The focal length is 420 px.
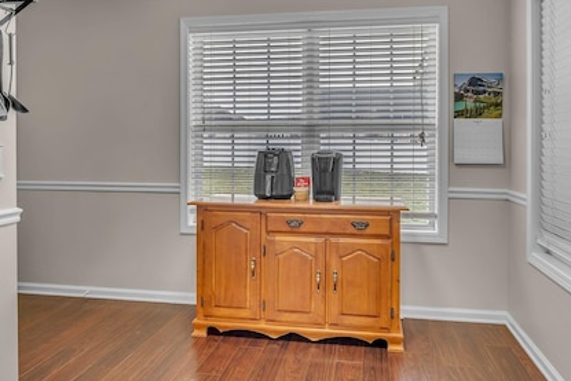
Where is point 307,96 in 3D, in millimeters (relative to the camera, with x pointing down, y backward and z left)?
(-718, -3166, -172)

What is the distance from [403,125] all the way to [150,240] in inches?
85.9

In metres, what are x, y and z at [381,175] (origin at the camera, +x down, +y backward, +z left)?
(-0.12, -3.11, -0.72)

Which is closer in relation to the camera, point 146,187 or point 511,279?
point 511,279

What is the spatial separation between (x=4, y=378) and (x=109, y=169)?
1764mm

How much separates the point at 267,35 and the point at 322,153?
108 cm

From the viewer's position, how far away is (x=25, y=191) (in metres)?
3.75

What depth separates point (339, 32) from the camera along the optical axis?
10.0 ft

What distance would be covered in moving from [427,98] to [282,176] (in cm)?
120

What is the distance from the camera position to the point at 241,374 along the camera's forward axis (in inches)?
95.7

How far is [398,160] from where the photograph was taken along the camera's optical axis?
10.1 ft

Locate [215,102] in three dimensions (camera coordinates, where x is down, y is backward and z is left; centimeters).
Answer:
(-70, -335, 55)

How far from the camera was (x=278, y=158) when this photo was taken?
2899mm

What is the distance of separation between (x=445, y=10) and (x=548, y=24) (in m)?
0.78

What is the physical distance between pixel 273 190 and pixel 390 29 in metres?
1.46

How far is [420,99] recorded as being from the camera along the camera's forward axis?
2991 mm

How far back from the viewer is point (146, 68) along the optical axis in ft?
11.2

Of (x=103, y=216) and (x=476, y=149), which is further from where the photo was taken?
(x=103, y=216)

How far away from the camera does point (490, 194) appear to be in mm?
2931

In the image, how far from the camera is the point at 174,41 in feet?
11.0

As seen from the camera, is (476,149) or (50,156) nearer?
(476,149)
